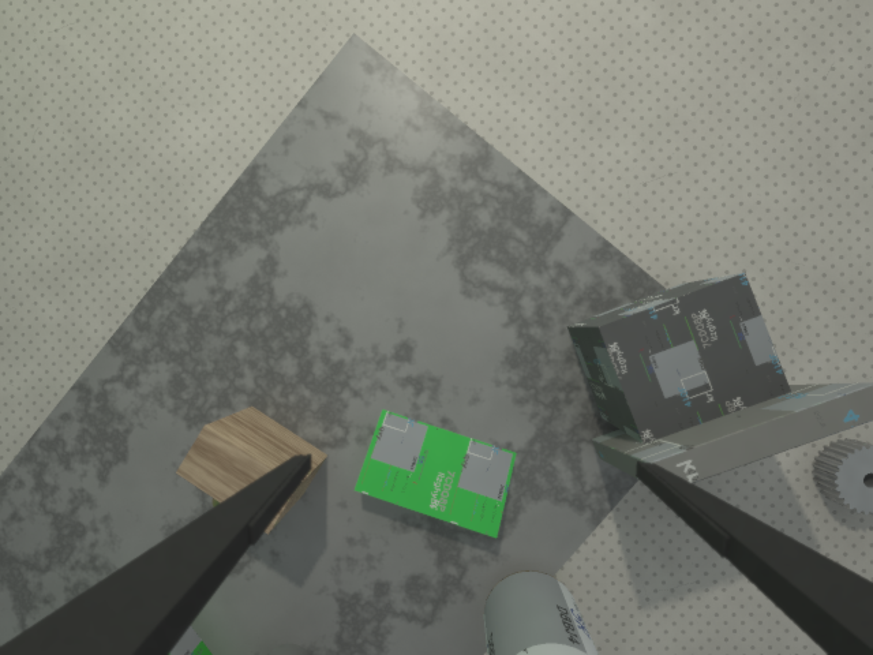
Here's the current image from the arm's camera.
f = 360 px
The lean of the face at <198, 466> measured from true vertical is 90 degrees.
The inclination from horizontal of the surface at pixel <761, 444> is 12 degrees.
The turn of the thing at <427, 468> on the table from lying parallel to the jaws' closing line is 16 degrees.
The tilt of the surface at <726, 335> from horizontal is 0 degrees.
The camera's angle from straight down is 3 degrees.
